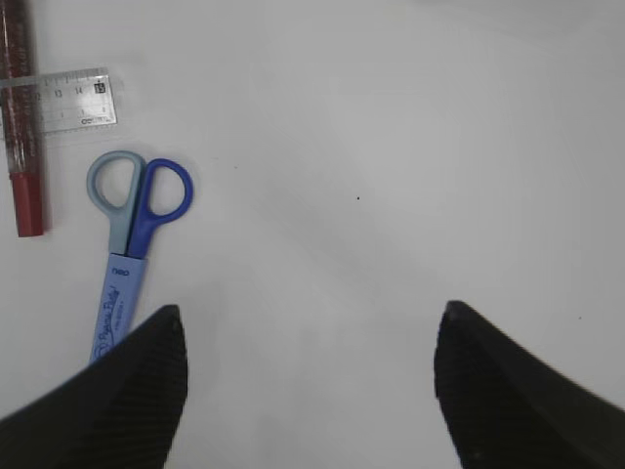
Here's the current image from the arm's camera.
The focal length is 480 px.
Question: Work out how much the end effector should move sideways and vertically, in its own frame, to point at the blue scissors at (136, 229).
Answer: Left: 9.0 cm, then down: 3.9 cm.

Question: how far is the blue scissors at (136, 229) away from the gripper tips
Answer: Roughly 16.6 cm.

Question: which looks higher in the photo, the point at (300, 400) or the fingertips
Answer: The fingertips.

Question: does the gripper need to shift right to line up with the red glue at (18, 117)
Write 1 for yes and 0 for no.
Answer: 0

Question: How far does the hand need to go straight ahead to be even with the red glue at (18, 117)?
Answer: Roughly 14.4 cm.

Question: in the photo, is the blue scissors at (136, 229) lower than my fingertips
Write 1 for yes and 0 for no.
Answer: 0.

